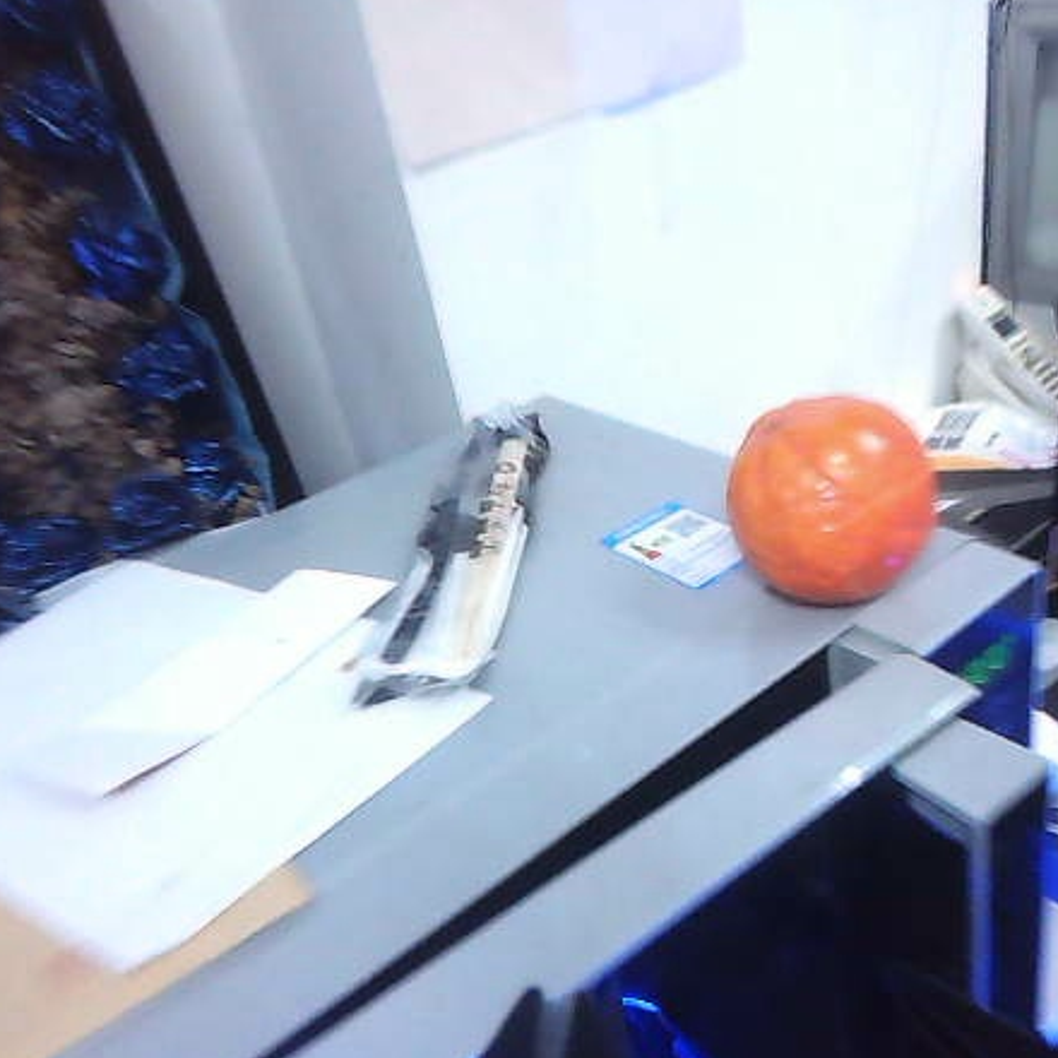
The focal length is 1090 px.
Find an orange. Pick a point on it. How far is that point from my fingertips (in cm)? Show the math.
Where the fingertips would meet: at (555, 1010), depth: about 9.5 cm
Orange: at (833, 496), depth: about 36.7 cm
Ahead = object depth - fingertip depth = 36.7 - 9.5 = 27.2 cm
Right of the fingertips: about 6.7 cm
Down from the fingertips: about -6.4 cm
Straight-line distance = sqrt(ahead^2 + right^2 + down^2) = sqrt(27.2^2 + 6.7^2 + (-6.4)^2) = 28.7 cm
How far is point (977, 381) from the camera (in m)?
1.084
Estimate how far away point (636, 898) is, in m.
0.301
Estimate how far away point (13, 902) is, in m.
0.324
